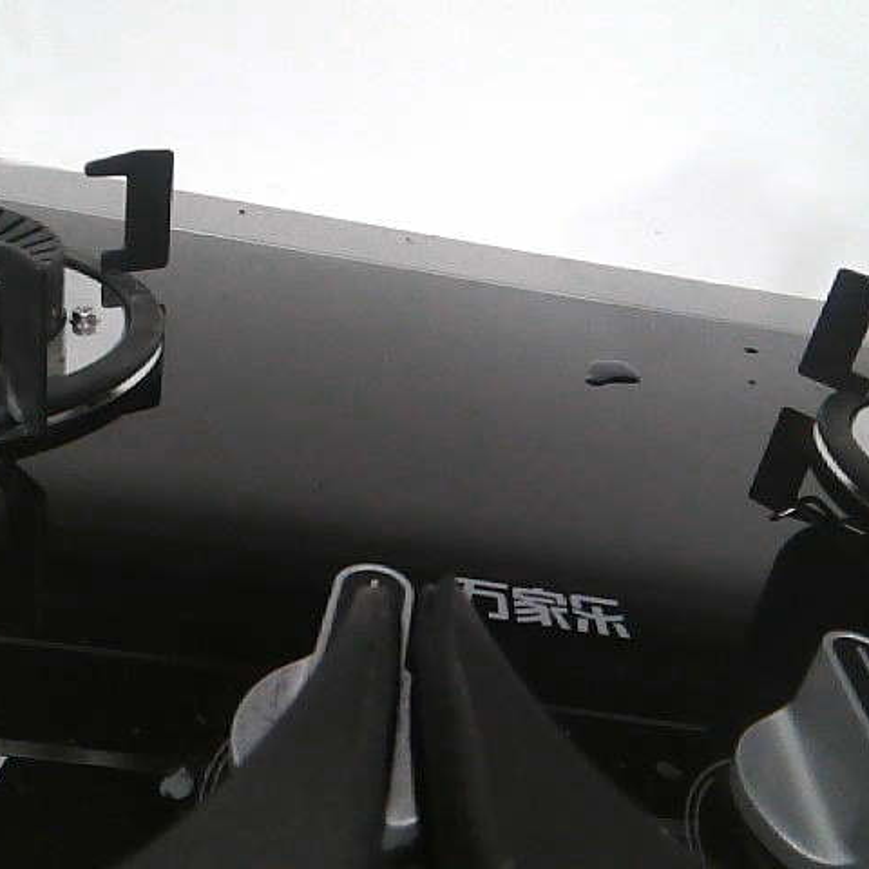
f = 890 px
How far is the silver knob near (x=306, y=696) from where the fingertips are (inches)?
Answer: 1.3
